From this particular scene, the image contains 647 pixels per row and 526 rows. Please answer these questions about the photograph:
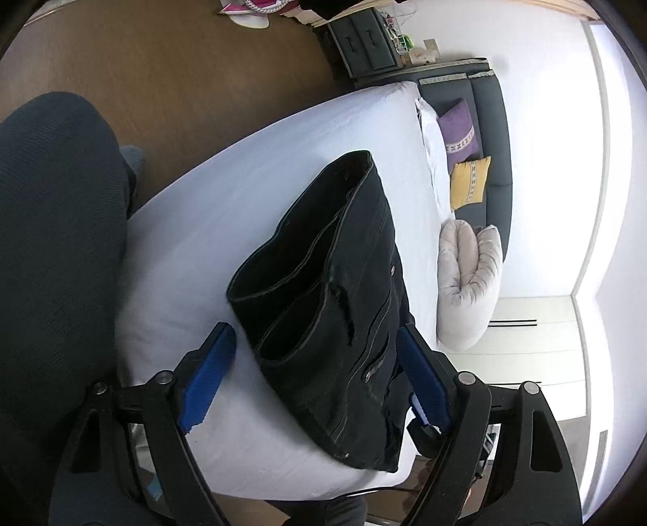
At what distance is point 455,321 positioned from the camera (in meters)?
1.24

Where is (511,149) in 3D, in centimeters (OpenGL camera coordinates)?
(166.5, 97.4, -153.6)

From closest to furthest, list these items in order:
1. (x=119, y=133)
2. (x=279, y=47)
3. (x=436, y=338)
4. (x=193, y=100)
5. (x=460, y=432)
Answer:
(x=460, y=432) < (x=119, y=133) < (x=193, y=100) < (x=279, y=47) < (x=436, y=338)

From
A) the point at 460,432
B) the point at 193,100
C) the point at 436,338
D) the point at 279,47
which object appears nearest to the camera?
the point at 460,432

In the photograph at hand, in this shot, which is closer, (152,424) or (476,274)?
(152,424)

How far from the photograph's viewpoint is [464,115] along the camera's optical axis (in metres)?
1.35

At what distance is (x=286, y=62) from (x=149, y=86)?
32.88 inches

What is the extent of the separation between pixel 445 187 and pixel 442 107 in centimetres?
65.6

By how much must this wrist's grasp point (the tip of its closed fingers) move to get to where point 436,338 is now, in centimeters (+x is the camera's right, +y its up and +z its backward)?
(74.5, -44.3, -129.4)

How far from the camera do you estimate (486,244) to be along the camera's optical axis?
136.0cm

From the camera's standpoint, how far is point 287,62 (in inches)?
41.98

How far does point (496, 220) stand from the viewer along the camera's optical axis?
6.328 ft

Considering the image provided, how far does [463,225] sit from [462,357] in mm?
2014

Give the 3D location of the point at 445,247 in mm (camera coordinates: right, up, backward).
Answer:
(801, 97, -1444)

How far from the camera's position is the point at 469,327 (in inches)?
49.38

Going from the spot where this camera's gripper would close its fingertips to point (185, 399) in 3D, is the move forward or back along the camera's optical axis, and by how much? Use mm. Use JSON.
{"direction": "back", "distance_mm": 67}

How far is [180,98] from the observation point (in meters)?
0.64

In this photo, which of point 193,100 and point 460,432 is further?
point 193,100

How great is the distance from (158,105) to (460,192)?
1.94 meters

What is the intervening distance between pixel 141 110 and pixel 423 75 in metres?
1.85

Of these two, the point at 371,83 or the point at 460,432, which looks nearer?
the point at 460,432

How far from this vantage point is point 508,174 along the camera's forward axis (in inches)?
62.85

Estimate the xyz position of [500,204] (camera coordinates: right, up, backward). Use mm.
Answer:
(1648, 528, -1807)

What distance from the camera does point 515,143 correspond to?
4.850ft

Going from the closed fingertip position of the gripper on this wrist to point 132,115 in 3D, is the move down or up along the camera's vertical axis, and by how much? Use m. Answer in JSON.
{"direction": "up", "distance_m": 0.487}

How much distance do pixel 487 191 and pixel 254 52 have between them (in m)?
2.04

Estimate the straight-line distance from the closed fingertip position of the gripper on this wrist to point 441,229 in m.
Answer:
1.74
